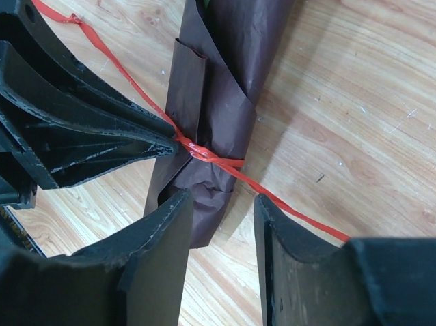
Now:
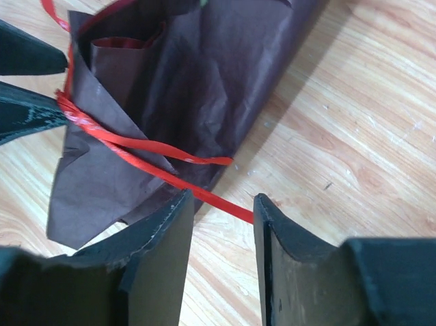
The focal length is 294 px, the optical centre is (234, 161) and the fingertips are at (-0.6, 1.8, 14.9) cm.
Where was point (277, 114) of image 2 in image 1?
[269, 108]
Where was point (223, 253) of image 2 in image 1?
[221, 245]
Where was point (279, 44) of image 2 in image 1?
[264, 30]
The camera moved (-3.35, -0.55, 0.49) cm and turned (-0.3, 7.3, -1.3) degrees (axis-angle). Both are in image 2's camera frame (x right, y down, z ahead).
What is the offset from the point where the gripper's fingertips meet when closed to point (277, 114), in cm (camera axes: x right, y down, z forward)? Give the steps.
In image 1: (269, 108)
Lens distortion: small
Corrected for the turn = (269, 108) rotated by (0.3, -7.3, 1.3) degrees = (233, 107)
Parallax in x = 233 − 277 = -44 px
Pixels from centre = 233 − 234 = -1 px
Depth = (focal length × move right − pixels from centre × move ahead) / parallax = (294 × (-3.35) − (-1) × 0.49) / (-44) = (-984.9 − (-0.49)) / (-44) = -984.41 / (-44) = 22.4 cm
Right of the camera = (x − centre x) × depth / focal length = (277 − 234) × 22.4 / 294 = 3.3 cm
Down from the camera = (y − centre y) × depth / focal length = (114 − 161) × 22.4 / 294 = -3.6 cm
Offset = (right, down, depth) − fingertips = (3.3, -3.6, 22.4) − (-0.6, 1.8, 14.9) = (3.9, -5.4, 7.5) cm
Between the fingers? no
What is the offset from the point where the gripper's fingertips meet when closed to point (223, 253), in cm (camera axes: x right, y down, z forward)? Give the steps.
In image 1: (221, 245)
Lens distortion: small
Corrected for the turn = (221, 245) rotated by (0.3, -7.3, 1.3) degrees = (181, 244)
Parallax in x = 181 − 223 = -42 px
Pixels from centre = 181 − 234 = -53 px
Depth = (focal length × move right − pixels from centre × move ahead) / parallax = (294 × (-3.35) − (-53) × 0.49) / (-42) = (-984.9 − (-25.97)) / (-42) = -958.93 / (-42) = 22.8 cm
Right of the camera = (x − centre x) × depth / focal length = (223 − 234) × 22.8 / 294 = -0.9 cm
Down from the camera = (y − centre y) × depth / focal length = (253 − 161) × 22.8 / 294 = 7.1 cm
Offset = (right, down, depth) − fingertips = (-0.9, 7.1, 22.8) − (-0.6, 1.8, 14.9) = (-0.3, 5.3, 7.9) cm
Between the fingers? no
